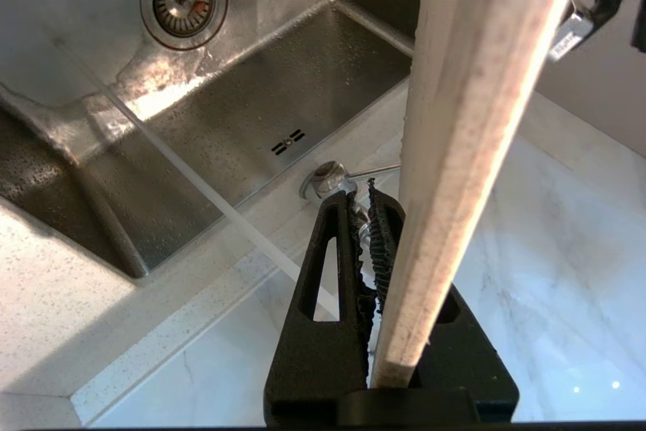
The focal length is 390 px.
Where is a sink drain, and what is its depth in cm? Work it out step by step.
Position in the image: (182, 21)
Edges: (145, 24), (221, 24)
Size in the image = 221 - 145 = 76 px
Actual size ~ 9.9 cm
Depth = focal length * actual size / size in the image = 390 * 9.9 / 76 = 50.8 cm
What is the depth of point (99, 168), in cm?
50.5
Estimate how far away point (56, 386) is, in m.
0.44
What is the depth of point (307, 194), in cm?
54.1
